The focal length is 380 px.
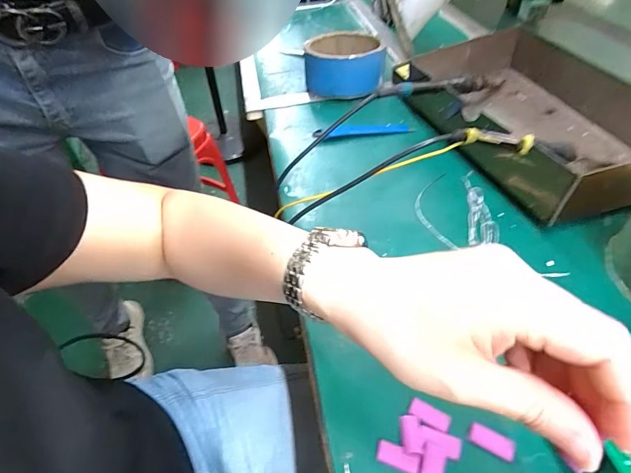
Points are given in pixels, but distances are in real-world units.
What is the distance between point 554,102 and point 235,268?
19.18 inches

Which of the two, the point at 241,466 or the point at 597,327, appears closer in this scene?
the point at 597,327

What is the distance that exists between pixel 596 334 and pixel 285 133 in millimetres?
430

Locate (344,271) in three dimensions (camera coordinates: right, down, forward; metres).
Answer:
(0.015, 0.018, 0.204)

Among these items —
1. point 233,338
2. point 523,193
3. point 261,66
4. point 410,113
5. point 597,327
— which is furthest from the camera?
point 233,338

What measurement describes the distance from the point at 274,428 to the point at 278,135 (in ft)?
1.200

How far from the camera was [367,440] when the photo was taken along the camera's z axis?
0.261 m

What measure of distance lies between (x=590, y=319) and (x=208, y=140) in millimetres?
1137

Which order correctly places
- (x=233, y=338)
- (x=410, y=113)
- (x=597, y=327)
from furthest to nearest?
(x=233, y=338) > (x=410, y=113) > (x=597, y=327)

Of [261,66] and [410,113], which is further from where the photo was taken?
[261,66]

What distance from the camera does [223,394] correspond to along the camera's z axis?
454 millimetres

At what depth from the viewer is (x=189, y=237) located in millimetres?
308

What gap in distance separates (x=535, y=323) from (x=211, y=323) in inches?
43.63

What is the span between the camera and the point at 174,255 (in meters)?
0.314

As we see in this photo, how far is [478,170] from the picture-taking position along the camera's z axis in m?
0.431

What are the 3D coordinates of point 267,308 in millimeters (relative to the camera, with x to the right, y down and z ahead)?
(-154, 222, 1178)

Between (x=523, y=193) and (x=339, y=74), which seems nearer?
(x=523, y=193)

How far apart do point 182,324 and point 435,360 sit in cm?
112.4

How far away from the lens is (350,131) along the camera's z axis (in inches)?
19.56

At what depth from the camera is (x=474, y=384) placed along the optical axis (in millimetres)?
163

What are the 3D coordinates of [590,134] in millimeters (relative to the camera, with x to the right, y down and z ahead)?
(322, -122, 461)

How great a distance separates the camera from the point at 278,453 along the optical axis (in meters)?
0.430

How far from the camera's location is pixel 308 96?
572 millimetres
